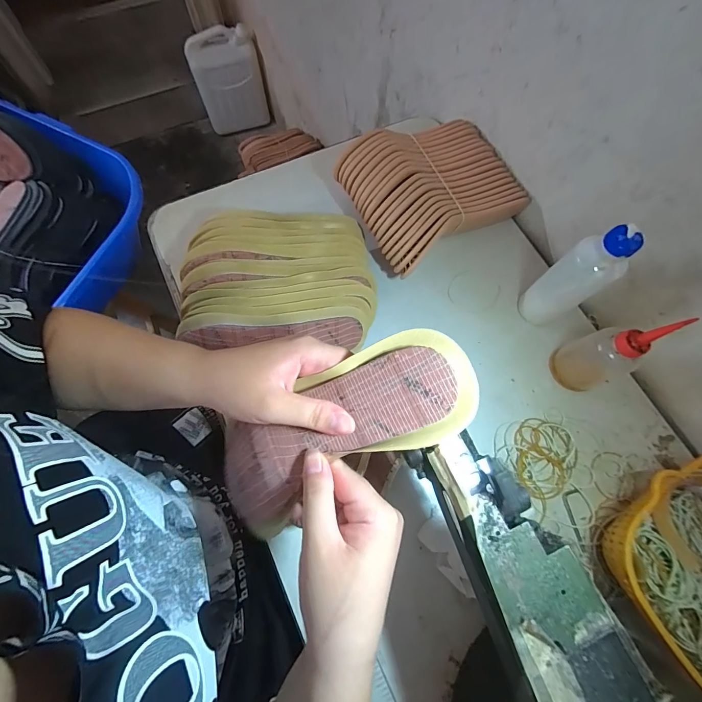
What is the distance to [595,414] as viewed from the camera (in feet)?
1.504

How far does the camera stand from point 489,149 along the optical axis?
53.0 centimetres

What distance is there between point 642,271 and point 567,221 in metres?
0.112

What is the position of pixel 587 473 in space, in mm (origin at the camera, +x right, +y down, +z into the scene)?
(291, 151, 431)

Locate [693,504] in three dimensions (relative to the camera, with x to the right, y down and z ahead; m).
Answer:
(0.367, 0.164, 0.375)

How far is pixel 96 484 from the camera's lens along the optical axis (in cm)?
23.4

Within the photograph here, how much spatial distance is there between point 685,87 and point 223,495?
63.9cm

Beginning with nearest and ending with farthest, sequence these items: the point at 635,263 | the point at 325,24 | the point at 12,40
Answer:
the point at 635,263 < the point at 325,24 < the point at 12,40

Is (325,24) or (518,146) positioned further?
(325,24)

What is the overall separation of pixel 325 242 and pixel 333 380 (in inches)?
11.09

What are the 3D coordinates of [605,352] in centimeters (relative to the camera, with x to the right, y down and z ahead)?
(29.0, 0.1, 39.8)

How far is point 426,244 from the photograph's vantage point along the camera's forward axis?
457mm

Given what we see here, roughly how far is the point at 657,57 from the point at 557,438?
15.63 inches

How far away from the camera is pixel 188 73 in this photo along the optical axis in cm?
146.6

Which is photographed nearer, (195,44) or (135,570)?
(135,570)

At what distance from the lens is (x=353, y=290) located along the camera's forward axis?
45.7cm

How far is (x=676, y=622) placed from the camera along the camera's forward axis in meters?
0.333

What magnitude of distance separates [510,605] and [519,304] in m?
0.382

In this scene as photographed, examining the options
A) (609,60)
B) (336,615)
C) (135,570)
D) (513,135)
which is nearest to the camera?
(336,615)

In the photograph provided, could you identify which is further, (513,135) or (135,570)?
(513,135)

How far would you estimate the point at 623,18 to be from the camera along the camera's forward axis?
32.5 centimetres

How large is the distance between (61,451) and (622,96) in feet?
1.900

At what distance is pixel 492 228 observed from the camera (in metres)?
0.545
